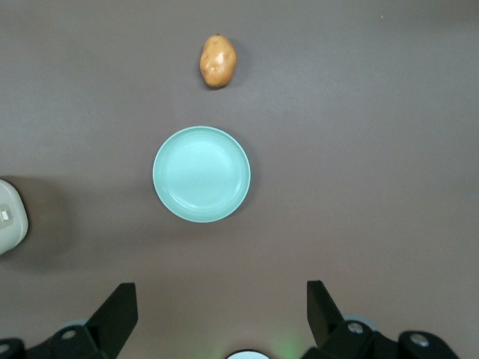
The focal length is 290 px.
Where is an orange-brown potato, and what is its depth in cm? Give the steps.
Pixel: (218, 60)
Edge pixels: (211, 87), (224, 37)
Size in the image = √((224 − 211)² + (87 − 37)²) = 52 px
Actual size ≈ 9.1 cm
Distance from the camera = focal length × actual size ÷ size in the image = 290 × 9.1 ÷ 52 = 50.8 cm
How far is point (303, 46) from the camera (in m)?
0.570
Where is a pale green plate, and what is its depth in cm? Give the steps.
Pixel: (201, 173)
Edge pixels: (153, 174), (251, 174)
Size in the image = 251 − 153 = 98 px
Actual size ≈ 19.9 cm
Distance from the camera = focal length × actual size ÷ size in the image = 290 × 19.9 ÷ 98 = 58.9 cm
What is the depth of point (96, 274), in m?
0.645
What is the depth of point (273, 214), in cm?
62.9
